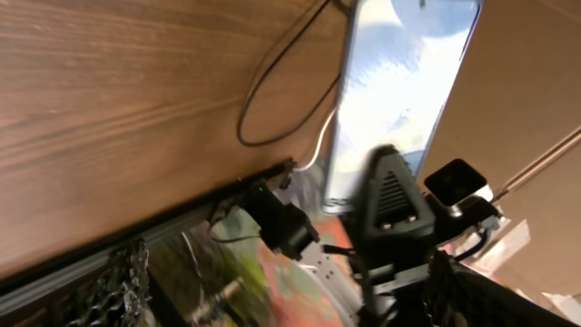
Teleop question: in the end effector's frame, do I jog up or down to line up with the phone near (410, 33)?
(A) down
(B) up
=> (B) up
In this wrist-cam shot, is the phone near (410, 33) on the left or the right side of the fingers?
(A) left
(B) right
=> (B) right
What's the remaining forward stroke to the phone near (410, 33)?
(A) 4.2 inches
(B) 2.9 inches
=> (A) 4.2 inches
